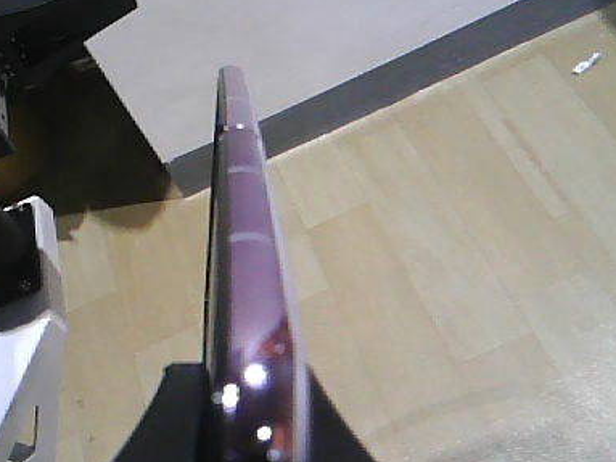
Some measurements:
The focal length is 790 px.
i need the depth for the spot at pixel (x=185, y=169)
Answer:
about 148 centimeters
I need to know: is the spot at pixel (x=574, y=78) over 60 centimeters from the camera?
Answer:
yep
does the spot at pixel (x=89, y=461) sit further than 300 centimeters away from the lens
Answer:
nope
how far is the spot at pixel (x=158, y=422) from the spot at pixel (x=185, y=169) in real life
Answer:
about 142 centimeters
which is nearer, the spot at pixel (x=158, y=422) or the spot at pixel (x=293, y=13)
Answer:
the spot at pixel (x=158, y=422)
